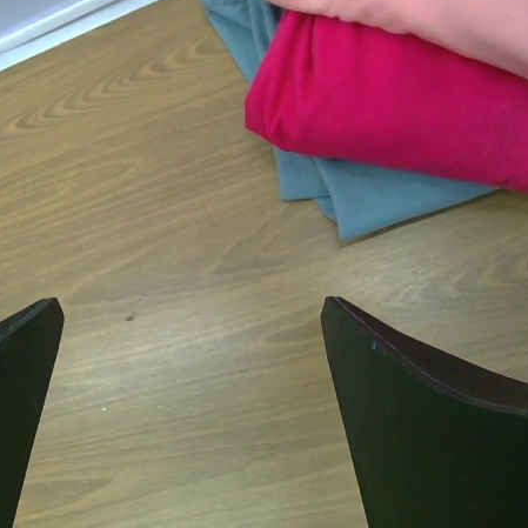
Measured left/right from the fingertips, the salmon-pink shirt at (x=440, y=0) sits 120 millimeters to the right.
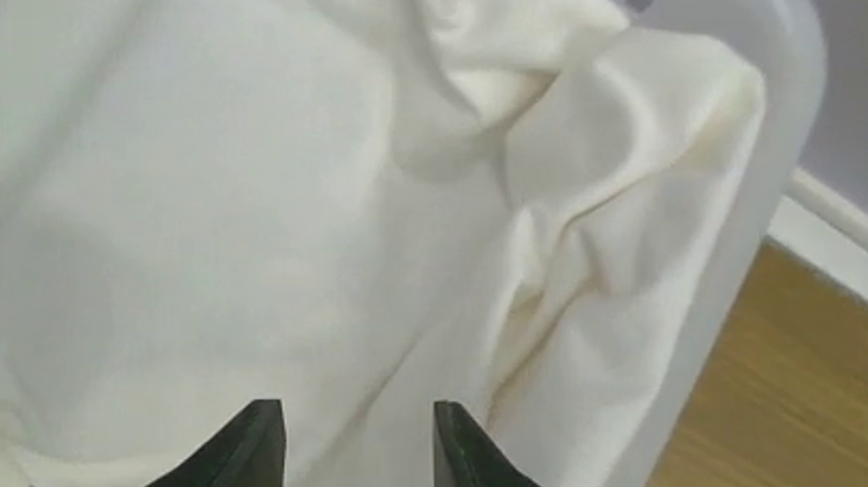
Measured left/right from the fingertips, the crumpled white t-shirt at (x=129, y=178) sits 75 millimeters to the left.
